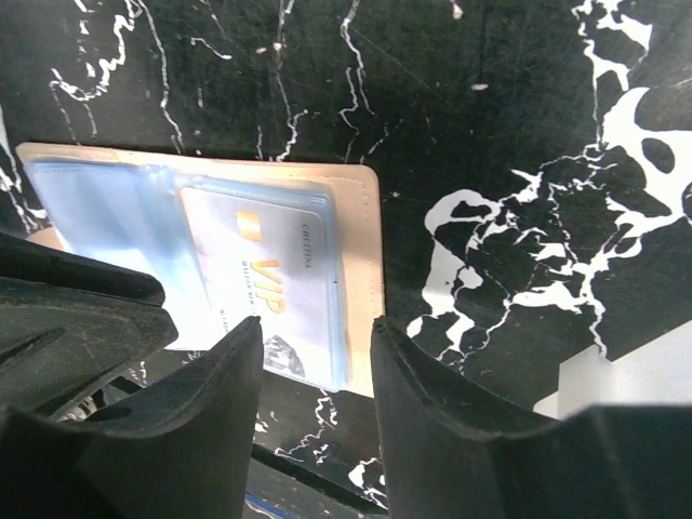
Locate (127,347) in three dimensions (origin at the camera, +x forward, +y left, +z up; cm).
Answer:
(14.8, 7.1, -2.9)

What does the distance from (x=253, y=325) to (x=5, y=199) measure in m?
0.180

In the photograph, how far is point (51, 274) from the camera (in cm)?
14.6

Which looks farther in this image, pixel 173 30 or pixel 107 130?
pixel 107 130

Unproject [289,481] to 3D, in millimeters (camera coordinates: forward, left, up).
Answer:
(309, 38, -149)

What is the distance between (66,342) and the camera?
5.31 inches

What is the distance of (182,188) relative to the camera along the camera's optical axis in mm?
168

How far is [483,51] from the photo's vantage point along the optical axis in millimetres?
109

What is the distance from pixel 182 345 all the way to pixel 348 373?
0.301ft

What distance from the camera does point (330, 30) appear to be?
0.119 m

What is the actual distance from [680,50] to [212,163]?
0.420 ft

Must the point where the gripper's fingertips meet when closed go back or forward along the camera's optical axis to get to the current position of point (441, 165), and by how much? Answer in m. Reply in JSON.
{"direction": "back", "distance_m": 0.018}

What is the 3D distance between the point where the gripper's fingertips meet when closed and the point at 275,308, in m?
0.043

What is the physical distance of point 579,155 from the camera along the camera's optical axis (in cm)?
11.6

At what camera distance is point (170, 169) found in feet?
0.546

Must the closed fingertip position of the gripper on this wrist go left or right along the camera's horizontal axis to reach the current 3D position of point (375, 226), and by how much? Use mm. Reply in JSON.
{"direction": "right", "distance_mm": 19}

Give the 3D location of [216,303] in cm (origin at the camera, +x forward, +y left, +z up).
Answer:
(19.9, 5.6, -1.9)

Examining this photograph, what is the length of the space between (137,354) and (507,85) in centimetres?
13.5

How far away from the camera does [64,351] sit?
136 mm

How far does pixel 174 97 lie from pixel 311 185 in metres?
0.054

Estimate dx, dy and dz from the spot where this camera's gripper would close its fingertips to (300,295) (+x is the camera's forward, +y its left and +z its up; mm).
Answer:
(28, 8, 7)

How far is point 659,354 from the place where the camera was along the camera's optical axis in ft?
0.443

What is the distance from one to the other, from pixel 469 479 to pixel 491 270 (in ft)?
0.332

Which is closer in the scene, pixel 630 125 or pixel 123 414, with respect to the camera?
pixel 123 414

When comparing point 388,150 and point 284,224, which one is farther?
point 284,224

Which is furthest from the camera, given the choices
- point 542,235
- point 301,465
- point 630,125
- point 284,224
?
point 301,465

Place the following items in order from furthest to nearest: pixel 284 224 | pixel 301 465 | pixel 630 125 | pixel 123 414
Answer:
pixel 301 465 > pixel 284 224 > pixel 630 125 > pixel 123 414
